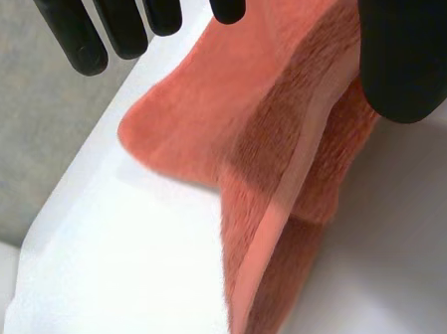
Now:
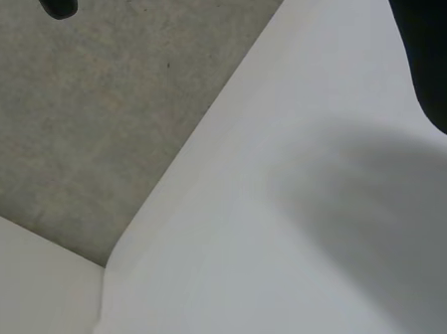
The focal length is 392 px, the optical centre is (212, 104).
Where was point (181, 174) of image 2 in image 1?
[94, 150]
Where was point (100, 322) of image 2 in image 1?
[13, 301]
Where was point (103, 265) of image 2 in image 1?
[18, 247]
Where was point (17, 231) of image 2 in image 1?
out of view
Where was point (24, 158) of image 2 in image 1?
out of view
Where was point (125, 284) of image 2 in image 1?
[38, 262]
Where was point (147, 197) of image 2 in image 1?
[62, 175]
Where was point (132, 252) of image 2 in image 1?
[46, 230]
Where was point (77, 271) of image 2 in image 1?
out of view
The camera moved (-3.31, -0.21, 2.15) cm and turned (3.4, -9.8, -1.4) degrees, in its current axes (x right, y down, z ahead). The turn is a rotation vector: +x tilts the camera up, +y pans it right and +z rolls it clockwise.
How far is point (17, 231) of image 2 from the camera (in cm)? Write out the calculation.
In image 1: out of view, so can't triangulate
Depth ≈ 62.1 cm
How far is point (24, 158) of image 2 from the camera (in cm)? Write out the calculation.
In image 1: out of view, so can't triangulate
Depth ≈ 63.5 cm
